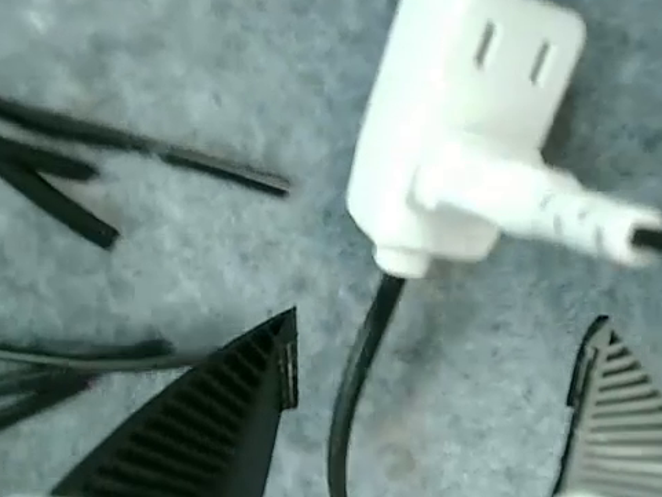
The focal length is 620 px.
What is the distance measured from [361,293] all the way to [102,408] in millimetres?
76

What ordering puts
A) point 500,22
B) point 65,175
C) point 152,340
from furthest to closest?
point 152,340 > point 65,175 > point 500,22

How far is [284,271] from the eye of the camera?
14.6 centimetres

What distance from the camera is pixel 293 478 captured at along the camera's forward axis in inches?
7.00

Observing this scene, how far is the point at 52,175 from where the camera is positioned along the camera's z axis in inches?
5.24

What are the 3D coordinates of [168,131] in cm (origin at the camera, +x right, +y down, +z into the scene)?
(-3.4, -2.5, 13.0)

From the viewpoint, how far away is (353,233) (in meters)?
0.142

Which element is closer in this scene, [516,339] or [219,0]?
[219,0]

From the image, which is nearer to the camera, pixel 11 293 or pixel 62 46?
pixel 62 46

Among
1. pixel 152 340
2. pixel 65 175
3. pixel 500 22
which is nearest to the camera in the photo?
pixel 500 22

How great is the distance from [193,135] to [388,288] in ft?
0.185

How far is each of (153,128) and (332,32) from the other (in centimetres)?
4.2

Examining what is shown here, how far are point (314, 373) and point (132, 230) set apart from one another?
0.058 metres

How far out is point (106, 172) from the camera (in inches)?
5.29

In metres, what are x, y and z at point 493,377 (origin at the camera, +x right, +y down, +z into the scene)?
(0.042, 0.033, 0.161)

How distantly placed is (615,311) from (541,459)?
5.0 centimetres

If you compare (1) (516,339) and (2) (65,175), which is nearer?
(2) (65,175)

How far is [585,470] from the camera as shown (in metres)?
0.086

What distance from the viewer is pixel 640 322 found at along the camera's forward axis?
0.154 metres

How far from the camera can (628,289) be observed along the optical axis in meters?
0.149

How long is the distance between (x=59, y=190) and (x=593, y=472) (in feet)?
0.377

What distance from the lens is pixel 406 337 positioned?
0.510 ft

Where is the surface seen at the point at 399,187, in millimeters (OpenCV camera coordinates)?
(12, -11, 111)
